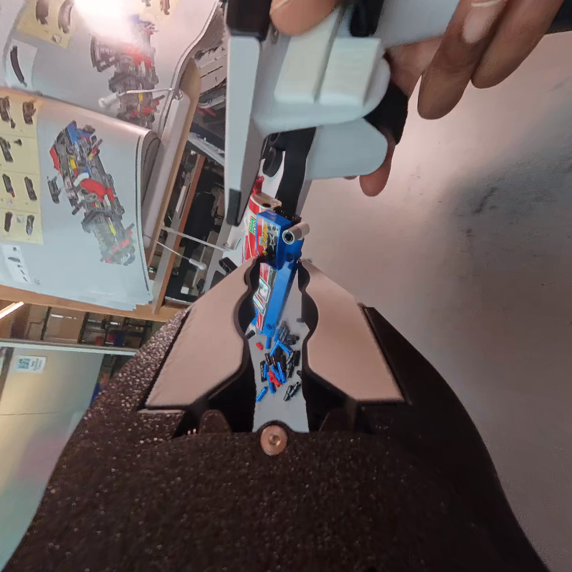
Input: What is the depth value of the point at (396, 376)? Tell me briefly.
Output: It's 2.7 inches away.
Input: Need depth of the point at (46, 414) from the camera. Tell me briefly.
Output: 130.7 inches from the camera.
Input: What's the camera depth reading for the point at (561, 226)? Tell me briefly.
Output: It's roughly 4.4 inches from the lens.
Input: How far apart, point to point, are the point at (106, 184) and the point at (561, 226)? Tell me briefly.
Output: I get 15.7 inches.
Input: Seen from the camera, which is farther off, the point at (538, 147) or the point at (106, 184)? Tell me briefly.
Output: I'd go with the point at (106, 184).
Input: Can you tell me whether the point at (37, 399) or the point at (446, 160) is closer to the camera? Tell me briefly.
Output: The point at (446, 160) is closer.
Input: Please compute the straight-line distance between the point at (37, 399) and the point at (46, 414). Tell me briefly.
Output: Best guess: 10.5 inches.
